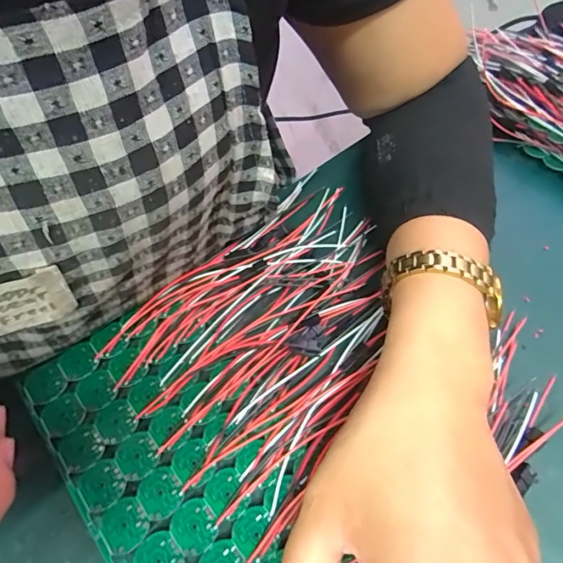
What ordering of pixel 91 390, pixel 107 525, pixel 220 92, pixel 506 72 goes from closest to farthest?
pixel 220 92, pixel 107 525, pixel 91 390, pixel 506 72

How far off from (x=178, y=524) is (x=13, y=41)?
19.7cm

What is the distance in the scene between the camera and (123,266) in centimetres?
19.2

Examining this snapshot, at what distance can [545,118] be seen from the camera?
29.7 cm

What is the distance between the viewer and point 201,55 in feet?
0.486

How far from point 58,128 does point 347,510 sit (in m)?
0.159

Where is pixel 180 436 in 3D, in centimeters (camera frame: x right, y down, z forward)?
(-4.9, 7.6, 22.7)

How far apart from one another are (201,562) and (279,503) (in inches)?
1.53

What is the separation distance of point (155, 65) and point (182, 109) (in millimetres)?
16

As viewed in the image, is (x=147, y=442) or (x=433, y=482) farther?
(x=147, y=442)

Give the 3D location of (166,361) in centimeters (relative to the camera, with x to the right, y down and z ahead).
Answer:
(-6.2, 4.3, 24.9)

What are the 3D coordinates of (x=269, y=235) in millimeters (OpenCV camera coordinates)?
(-7, -32, 287)

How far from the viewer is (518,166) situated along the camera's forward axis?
320 mm

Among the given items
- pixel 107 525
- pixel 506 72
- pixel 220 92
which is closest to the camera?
pixel 220 92

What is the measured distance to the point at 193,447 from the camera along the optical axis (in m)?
0.224

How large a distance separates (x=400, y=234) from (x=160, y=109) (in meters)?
0.136

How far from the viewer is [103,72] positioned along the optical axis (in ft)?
0.436

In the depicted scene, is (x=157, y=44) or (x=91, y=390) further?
(x=91, y=390)

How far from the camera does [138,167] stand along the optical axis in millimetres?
152

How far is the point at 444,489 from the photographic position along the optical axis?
5.54 inches

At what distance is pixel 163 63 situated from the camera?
0.142m

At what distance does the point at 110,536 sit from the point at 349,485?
11.8cm

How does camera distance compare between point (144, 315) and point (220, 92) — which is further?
point (144, 315)
